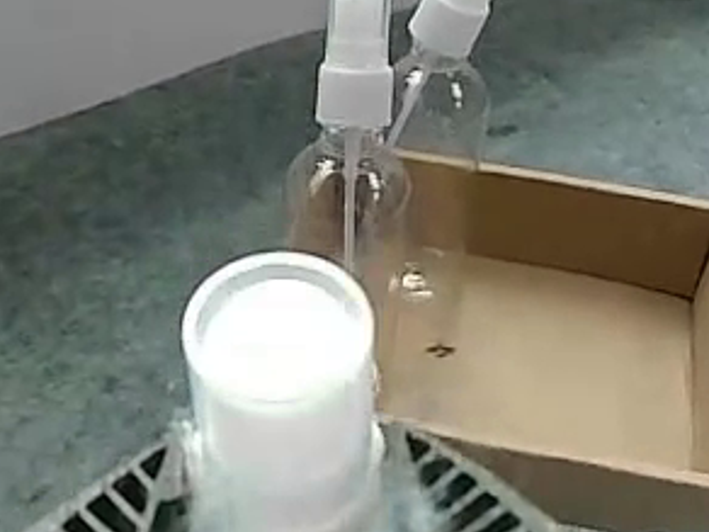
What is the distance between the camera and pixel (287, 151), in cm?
About 51.4cm from the camera.
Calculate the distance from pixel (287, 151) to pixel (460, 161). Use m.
Just about 0.129m.
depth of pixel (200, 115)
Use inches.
Somewhere near 21.1in.
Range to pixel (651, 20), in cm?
It's roughly 64.9cm from the lens.
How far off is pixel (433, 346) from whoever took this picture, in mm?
I'd estimate 414mm.
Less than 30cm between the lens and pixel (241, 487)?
Yes
